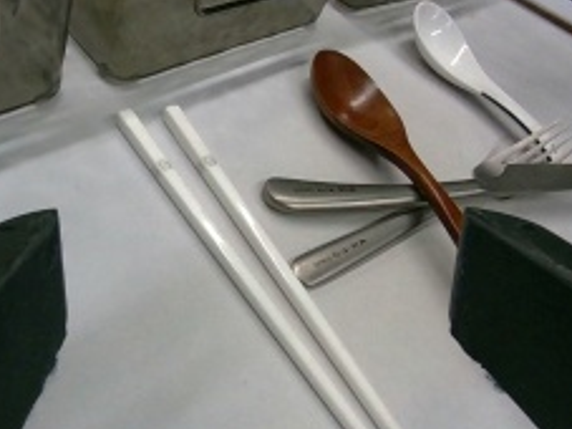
What distance is the surface at x=409, y=31 from the camera at? A rough figure will do. Answer: From the lens, the surface at x=409, y=31 is about 37 cm away.
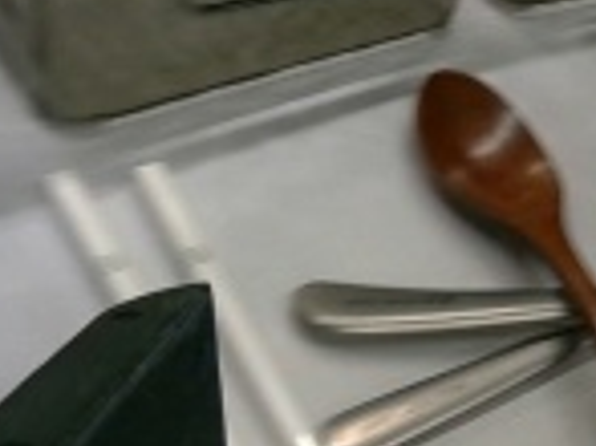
What distance is the surface at x=533, y=95 from the camera at? A rough figure will do. Answer: From the lens, the surface at x=533, y=95 is about 30 cm away.
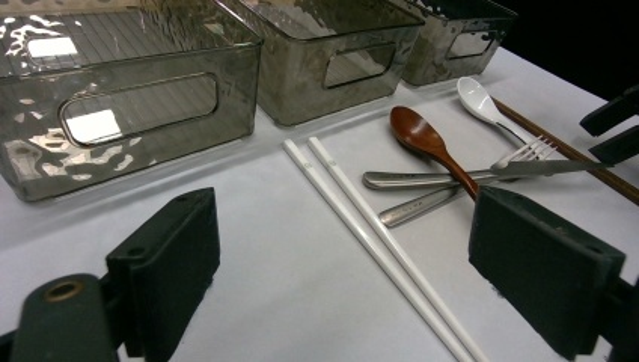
What distance is the surface at x=291, y=214 from the camera at? A rough figure will do. Answer: From the lens, the surface at x=291, y=214 is about 21 cm away.
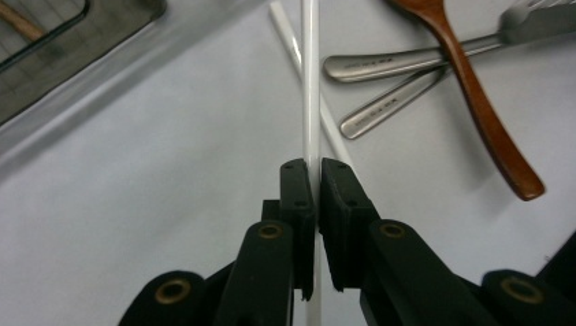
What distance is the surface at x=550, y=303 from the camera at? A rough figure will do. Answer: From the lens, the surface at x=550, y=303 is about 5 cm away.
